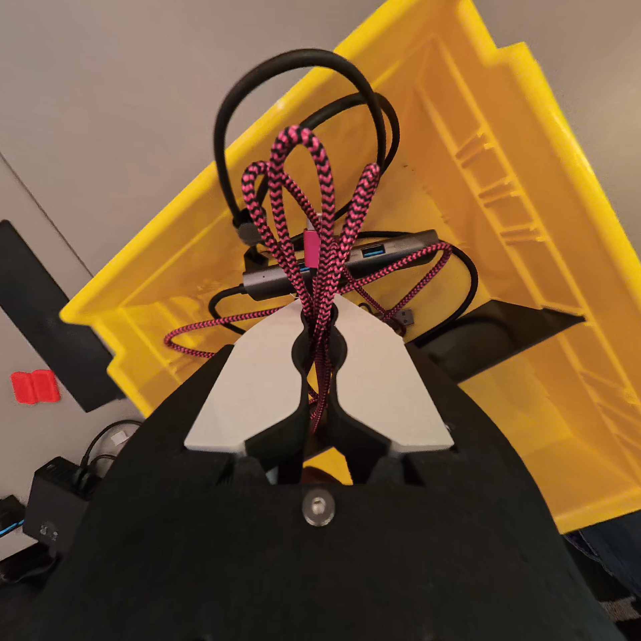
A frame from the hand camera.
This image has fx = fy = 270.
Operator: How far do you reckon point (12, 267) is from point (501, 115) in centimetres?
Robot: 39.9 centimeters
Operator: How much is the distance from point (529, 157) to point (192, 351) in centimetres?
Robot: 19.0 centimeters
Operator: What's nearer the camera in this picture, point (529, 157) or point (353, 616)?
Robot: point (353, 616)
Operator: Depth of point (91, 412) minus depth of point (192, 351) in centimetres?
Robot: 12.7 centimeters
